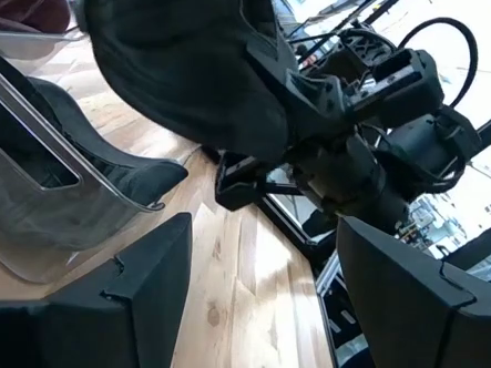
Input: Which half of the photo should I crop off to remove the part of the bin seen at <7, 180>, right or left?
(a) right
(b) left
Output: (b) left
Input: Does hugging the left side of the frame give less or more clearance from the bin seen at <7, 180> than hugging the right side?
(a) more
(b) less
Output: (b) less
